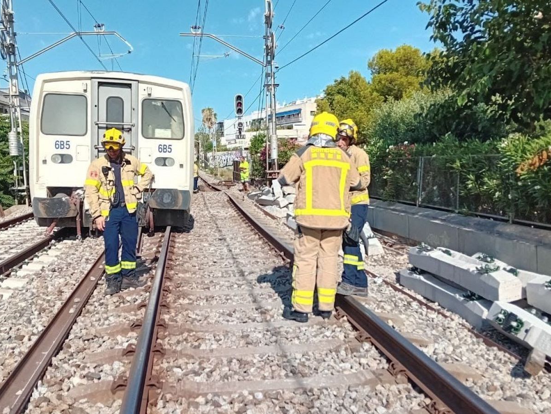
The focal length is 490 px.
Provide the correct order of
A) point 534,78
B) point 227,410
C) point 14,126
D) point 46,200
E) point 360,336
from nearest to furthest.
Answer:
1. point 227,410
2. point 360,336
3. point 534,78
4. point 46,200
5. point 14,126

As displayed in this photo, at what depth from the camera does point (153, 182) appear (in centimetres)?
955

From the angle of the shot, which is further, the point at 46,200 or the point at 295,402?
the point at 46,200

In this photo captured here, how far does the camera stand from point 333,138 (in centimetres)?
471

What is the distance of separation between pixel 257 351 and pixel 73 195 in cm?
651

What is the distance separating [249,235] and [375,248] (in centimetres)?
276

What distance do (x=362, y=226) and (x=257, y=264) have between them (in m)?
2.17

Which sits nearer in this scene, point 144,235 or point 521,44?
point 521,44

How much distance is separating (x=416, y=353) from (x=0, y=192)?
17.6m

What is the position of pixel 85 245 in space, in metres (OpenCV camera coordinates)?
(-3.64, 0.74, 9.19)

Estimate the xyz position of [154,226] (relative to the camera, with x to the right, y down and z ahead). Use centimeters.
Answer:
(-284, 46, 1136)

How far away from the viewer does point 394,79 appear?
40550mm

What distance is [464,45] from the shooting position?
8.32 meters

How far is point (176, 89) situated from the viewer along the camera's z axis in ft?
32.1

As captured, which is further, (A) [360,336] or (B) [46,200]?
(B) [46,200]

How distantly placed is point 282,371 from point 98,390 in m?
1.33

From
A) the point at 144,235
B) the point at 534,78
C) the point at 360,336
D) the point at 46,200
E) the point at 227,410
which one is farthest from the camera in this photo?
the point at 144,235

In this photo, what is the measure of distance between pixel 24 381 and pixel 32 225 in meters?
9.83

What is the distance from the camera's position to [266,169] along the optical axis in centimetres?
2526

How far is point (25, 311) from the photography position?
5.19 m

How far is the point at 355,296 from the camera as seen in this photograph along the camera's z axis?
526 centimetres

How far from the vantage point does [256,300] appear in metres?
5.41

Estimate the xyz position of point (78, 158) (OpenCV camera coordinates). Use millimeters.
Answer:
(-3819, -938, 9278)
